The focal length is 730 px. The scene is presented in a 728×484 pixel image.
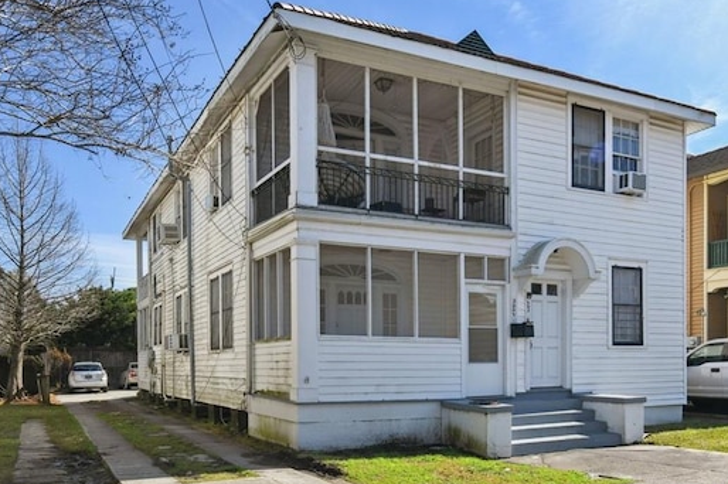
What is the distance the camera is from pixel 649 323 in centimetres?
1432

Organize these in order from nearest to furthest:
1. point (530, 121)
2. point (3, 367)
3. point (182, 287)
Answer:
point (530, 121), point (182, 287), point (3, 367)

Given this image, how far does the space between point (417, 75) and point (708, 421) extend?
30.1 ft

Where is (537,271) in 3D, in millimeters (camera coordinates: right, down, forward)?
(2969, 496, 12415)

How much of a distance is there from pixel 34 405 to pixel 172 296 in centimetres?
598

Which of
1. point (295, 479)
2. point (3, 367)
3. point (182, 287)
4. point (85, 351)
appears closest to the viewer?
point (295, 479)

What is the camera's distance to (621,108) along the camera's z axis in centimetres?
1427

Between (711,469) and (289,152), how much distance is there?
7843 mm

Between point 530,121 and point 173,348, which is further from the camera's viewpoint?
point 173,348

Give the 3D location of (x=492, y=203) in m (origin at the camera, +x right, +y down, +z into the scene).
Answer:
(2.32, -0.70, 13.17)

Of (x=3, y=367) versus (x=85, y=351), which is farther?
(x=85, y=351)

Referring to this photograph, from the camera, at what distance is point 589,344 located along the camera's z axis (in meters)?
13.6

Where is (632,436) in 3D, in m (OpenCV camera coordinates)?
(4.41, 3.20, 11.80)

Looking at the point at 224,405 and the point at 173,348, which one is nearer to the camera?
the point at 224,405

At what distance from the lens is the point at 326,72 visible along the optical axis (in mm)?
12796

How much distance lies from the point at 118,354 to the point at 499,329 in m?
31.5

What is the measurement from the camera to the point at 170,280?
21.0 metres

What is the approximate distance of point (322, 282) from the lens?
38.7ft

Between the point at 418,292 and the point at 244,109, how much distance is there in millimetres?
5041

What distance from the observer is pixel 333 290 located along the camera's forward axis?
11.9 metres

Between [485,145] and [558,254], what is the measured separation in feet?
8.48

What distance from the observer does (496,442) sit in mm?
10267

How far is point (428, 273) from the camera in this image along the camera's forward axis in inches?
495
